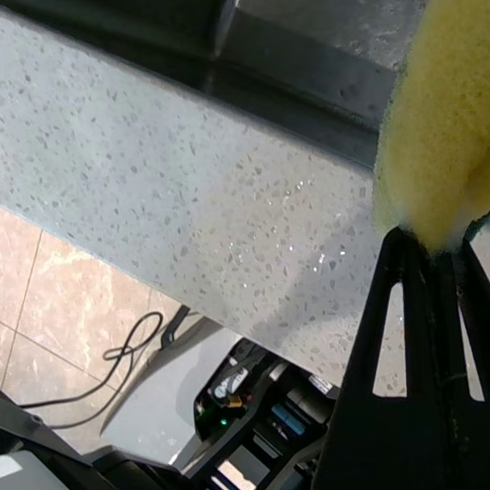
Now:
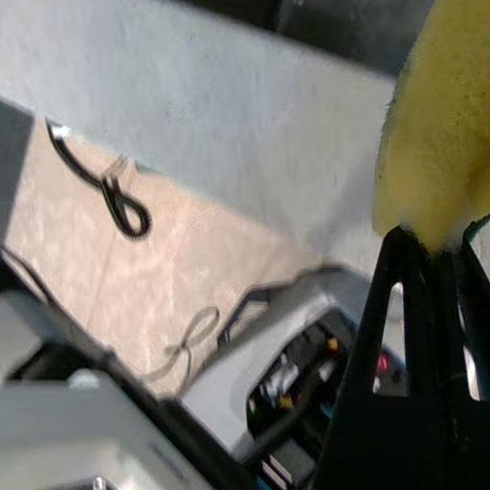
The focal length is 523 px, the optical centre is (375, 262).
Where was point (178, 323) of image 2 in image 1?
[119, 317]
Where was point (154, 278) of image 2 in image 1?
[90, 269]
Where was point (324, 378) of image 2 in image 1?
[273, 380]
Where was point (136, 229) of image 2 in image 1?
hidden
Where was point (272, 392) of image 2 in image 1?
[220, 394]
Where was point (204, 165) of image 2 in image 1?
[134, 245]
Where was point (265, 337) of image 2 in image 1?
[212, 339]
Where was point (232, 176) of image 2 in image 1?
[166, 259]
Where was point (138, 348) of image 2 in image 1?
[75, 343]
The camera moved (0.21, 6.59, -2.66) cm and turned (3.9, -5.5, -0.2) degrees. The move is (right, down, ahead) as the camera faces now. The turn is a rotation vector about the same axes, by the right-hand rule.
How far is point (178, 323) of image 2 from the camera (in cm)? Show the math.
Match in image 1: (119, 317)
Lens distortion: small
Without the rotation = (119, 317) rotated by (-3.9, 5.5, 0.2) degrees = (176, 350)
Shift in y = 350 − 323 = 27 px
Pixels from centre = 350 − 262 = 88 px
Depth = (focal length × move down − pixels from centre × move ahead) ÷ shift = (523 × 6.59 − 88 × (-2.66)) ÷ 27 = (3446.57 − (-234.08)) ÷ 27 = 3680.65 ÷ 27 = 136.3 cm
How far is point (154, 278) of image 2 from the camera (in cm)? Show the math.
Match in image 1: (90, 269)
Lens distortion: small
Without the rotation = (90, 269) rotated by (-3.9, 5.5, 0.2) degrees = (151, 303)
Shift in y = 303 − 278 = 25 px
Pixels from centre = 303 − 262 = 41 px
Depth = (focal length × move down − pixels from centre × move ahead) ÷ shift = (523 × 6.59 − 41 × (-2.66)) ÷ 25 = (3446.57 − (-109.06)) ÷ 25 = 3555.63 ÷ 25 = 142.2 cm
